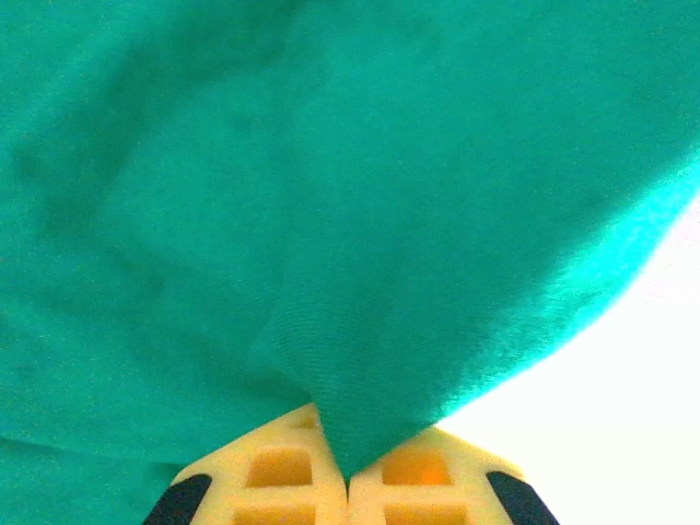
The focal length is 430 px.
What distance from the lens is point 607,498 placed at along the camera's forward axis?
0.18 metres

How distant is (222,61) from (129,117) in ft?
0.12

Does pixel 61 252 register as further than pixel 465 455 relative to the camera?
Yes

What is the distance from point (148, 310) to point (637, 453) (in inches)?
7.93

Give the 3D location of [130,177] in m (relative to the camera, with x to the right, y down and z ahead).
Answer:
(-0.072, -0.029, 0.144)

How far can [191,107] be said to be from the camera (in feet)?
0.47

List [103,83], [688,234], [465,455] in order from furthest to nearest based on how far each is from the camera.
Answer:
[688,234]
[103,83]
[465,455]

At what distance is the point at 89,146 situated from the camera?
14.2cm

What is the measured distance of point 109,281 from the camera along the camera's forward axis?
14.7 centimetres

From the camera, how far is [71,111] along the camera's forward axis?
13.8 centimetres

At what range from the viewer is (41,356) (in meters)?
0.15

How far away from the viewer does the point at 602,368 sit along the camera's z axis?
0.17m

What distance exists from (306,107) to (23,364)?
132mm

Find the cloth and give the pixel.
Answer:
[328,218]

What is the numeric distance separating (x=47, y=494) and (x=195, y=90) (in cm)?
15.7

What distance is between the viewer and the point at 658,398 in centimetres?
17.3

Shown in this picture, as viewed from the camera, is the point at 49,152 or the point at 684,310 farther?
the point at 684,310

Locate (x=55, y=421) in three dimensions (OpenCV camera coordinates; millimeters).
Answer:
(-101, 55, 149)
